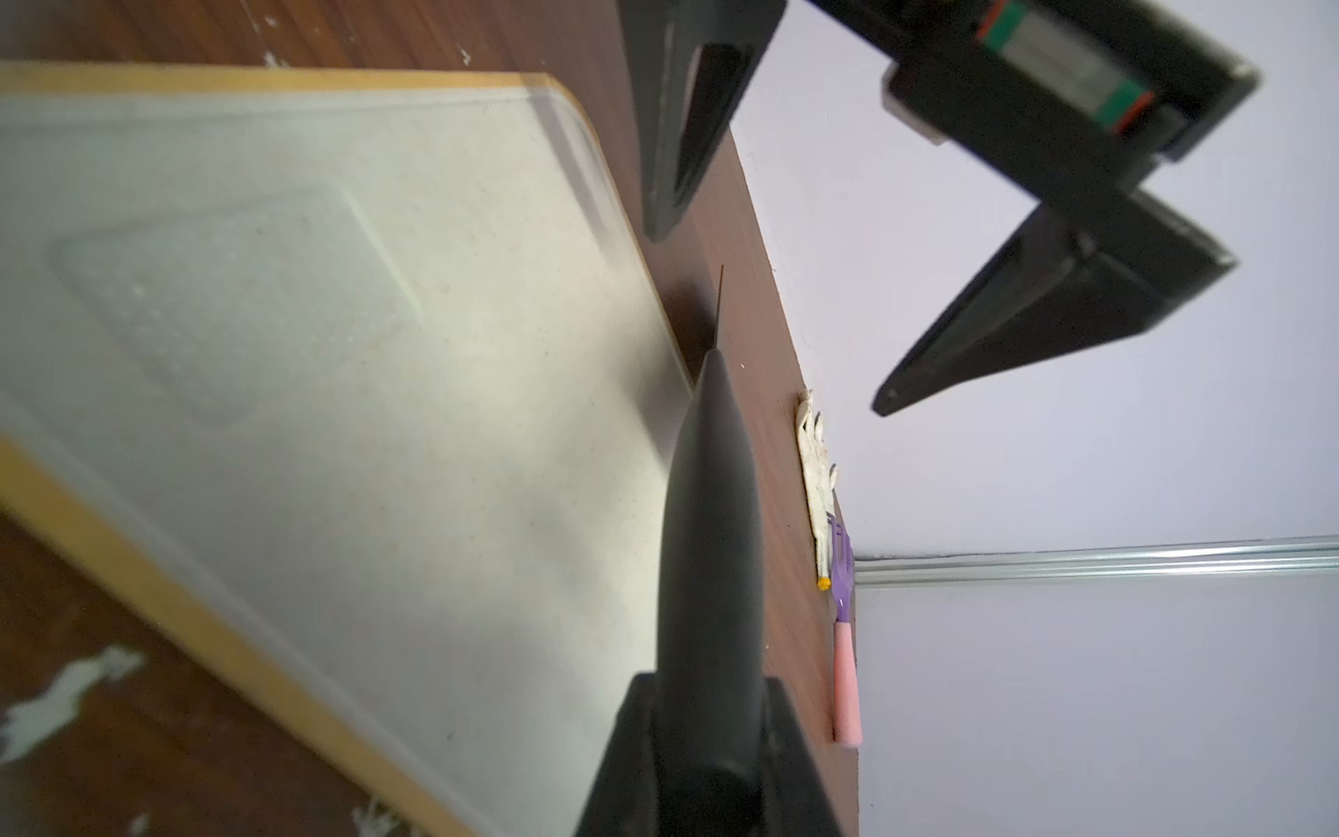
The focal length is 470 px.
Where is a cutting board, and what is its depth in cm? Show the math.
Position in the image: (346, 381)
Endpoints: (332, 760), (348, 72)
Size in the image = √((348 − 332)² + (760 − 72)²) = 688 px
True size ≈ 14.9 cm
Depth = focal length × true size ÷ size in the image = 470 × 14.9 ÷ 688 = 10.2 cm
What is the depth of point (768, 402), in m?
0.454
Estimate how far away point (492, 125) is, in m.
0.164
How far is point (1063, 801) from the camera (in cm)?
55.8
